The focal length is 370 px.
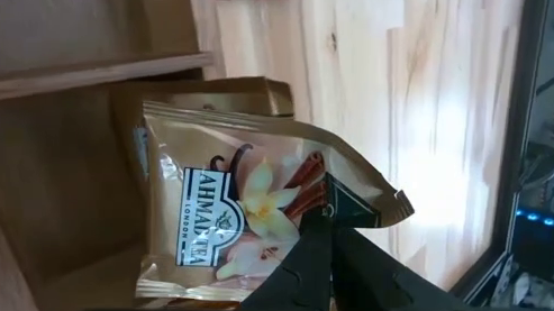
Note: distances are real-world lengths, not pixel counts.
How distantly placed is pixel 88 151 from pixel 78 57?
3.4cm

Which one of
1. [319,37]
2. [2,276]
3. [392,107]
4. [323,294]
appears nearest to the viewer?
[323,294]

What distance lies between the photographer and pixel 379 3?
234mm

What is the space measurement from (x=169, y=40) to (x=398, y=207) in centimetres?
9.5

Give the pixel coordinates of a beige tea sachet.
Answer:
[233,209]

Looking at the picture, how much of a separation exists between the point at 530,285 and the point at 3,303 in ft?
14.700

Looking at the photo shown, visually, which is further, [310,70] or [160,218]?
[310,70]

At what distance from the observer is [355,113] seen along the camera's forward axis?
0.798ft

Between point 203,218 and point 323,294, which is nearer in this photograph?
point 323,294

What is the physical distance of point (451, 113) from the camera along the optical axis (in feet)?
1.090

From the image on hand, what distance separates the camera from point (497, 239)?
491 millimetres

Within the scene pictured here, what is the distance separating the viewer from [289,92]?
100mm

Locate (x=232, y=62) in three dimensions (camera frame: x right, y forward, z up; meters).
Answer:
(-0.021, 0.176, 0.044)

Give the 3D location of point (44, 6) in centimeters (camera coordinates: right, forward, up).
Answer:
(-7.6, 12.4, 4.9)

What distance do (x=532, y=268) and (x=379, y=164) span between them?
12.521 feet

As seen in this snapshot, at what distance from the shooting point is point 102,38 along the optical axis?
0.135 m

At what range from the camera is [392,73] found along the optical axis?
260 mm

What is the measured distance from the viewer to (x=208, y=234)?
0.357ft
